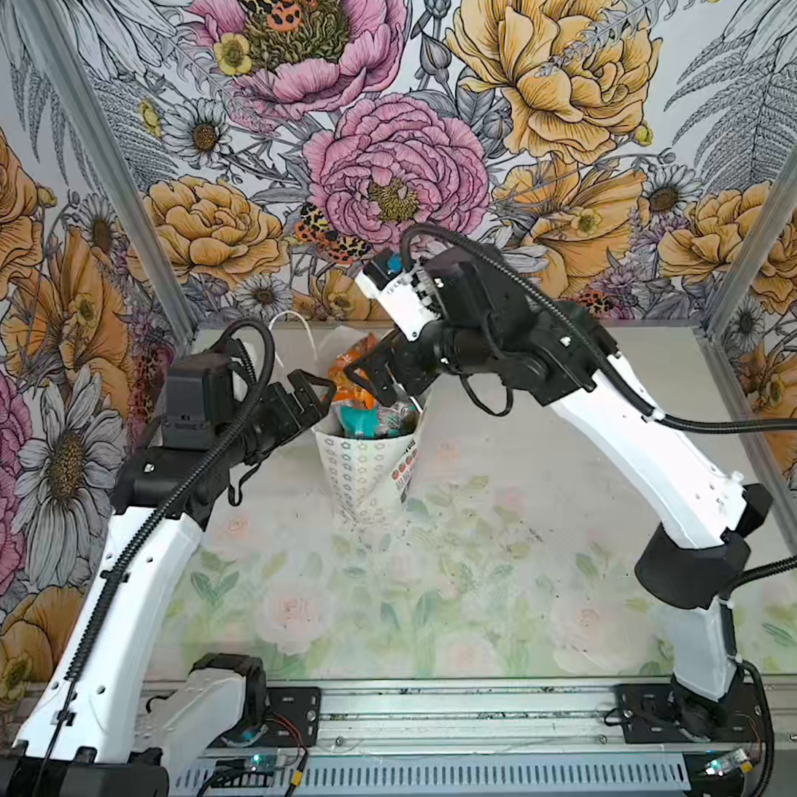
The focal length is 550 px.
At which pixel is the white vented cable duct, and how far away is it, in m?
(605, 776), 0.718 m
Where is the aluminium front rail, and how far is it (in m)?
(358, 717), 0.769 m
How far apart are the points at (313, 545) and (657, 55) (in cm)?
95.1
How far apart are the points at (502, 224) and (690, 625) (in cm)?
76.3
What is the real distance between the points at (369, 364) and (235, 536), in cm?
52.9
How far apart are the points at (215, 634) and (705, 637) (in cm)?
66.5
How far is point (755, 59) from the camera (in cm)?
86.3
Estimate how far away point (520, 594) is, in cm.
86.5
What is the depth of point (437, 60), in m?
0.86
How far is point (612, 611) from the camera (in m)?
0.85
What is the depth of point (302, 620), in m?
0.84
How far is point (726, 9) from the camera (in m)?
0.81
